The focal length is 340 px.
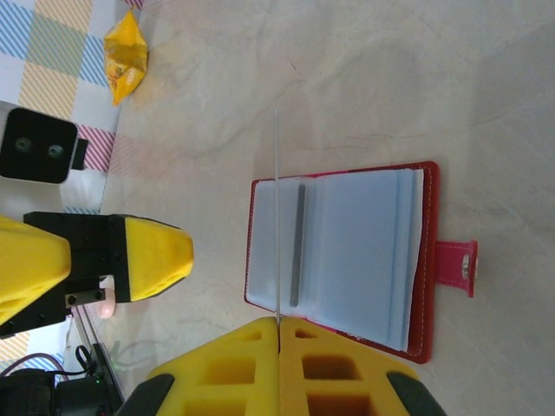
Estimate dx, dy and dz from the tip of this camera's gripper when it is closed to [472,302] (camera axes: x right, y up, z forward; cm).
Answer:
(9.2, -0.9, 6.7)

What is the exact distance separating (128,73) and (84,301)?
0.444m

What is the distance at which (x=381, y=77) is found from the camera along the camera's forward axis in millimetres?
214

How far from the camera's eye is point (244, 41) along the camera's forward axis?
0.348 meters

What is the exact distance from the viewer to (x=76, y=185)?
717 millimetres

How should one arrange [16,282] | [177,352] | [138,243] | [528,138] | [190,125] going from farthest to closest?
[190,125]
[177,352]
[138,243]
[528,138]
[16,282]

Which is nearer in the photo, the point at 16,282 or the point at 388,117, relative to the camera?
the point at 16,282

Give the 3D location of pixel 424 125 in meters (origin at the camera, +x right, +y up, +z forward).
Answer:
(0.084, 0.047, 0.189)

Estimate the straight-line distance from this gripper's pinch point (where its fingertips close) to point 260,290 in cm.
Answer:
17.0

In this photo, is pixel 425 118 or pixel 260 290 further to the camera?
pixel 260 290

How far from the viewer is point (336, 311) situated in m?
0.206

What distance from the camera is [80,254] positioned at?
0.225 meters

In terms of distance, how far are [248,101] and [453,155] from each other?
8.11 inches

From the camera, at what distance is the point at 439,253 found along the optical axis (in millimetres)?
172

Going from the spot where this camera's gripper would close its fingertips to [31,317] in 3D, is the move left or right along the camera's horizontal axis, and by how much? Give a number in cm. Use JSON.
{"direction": "left", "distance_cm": 13.8}

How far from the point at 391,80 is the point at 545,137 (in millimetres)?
91

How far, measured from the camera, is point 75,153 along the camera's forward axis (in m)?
0.224

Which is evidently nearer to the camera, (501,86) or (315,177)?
(501,86)

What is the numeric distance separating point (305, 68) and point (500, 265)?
0.197m

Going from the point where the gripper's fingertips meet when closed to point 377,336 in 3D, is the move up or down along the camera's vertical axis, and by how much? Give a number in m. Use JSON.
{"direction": "down", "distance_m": 0.034}

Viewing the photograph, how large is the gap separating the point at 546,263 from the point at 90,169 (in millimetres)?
782

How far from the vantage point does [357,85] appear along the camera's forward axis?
22.8 cm

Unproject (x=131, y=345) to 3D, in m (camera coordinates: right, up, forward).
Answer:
(-0.200, -0.192, 0.476)

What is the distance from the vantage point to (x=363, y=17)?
0.232 meters

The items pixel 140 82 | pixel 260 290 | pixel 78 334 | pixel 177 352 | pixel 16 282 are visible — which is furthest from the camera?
pixel 78 334

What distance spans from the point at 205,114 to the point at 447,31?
26.8 cm

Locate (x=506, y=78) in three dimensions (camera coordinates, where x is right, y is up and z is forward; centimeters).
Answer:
(11.1, 6.2, 16.1)
